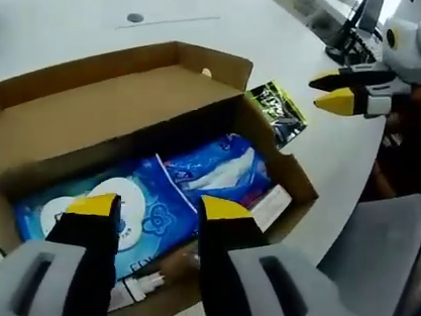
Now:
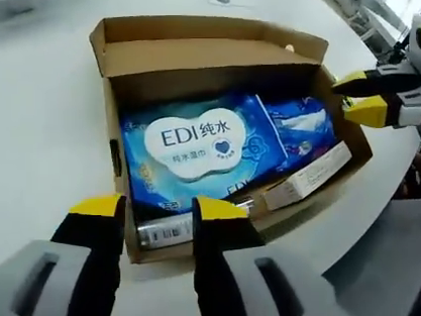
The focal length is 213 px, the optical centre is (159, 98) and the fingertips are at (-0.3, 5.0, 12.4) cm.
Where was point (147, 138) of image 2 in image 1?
[43, 222]
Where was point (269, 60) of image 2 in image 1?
[168, 113]
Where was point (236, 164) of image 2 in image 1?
[136, 241]
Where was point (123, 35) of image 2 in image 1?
[17, 97]
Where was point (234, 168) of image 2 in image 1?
[134, 245]
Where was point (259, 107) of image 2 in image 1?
[161, 171]
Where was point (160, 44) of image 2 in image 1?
[52, 104]
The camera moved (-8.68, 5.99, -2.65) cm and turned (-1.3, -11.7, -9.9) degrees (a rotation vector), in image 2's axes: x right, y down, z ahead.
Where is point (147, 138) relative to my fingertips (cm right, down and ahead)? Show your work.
Match in image 1: (43, 222)
Lens distortion: too large to triangulate
Depth ≈ 21.1 cm
Right of the camera = (x − centre x) × depth ÷ focal length = (147 − 159) × 21.1 ÷ 213 = -1.2 cm
Down from the camera = (y − centre y) × depth ÷ focal length = (138 − 98) × 21.1 ÷ 213 = 4.0 cm
From the fingertips = (right, down, depth) − fingertips = (-1.2, 4.0, 21.1) − (-0.3, 5.0, 12.4) = (-0.9, -1.0, 8.7) cm
Between the fingers? no
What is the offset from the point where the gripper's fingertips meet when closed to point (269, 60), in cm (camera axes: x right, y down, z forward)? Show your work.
Match in image 1: (168, 113)
Lens distortion: too large to triangulate
Depth ≈ 23.8 cm
Right of the camera ≈ 13.7 cm
Down from the camera ≈ -4.8 cm
From the fingertips = (right, down, depth) − fingertips = (13.7, -4.8, 23.8) − (-0.3, 5.0, 12.4) = (14.0, -9.8, 11.4) cm
Between the fingers? no
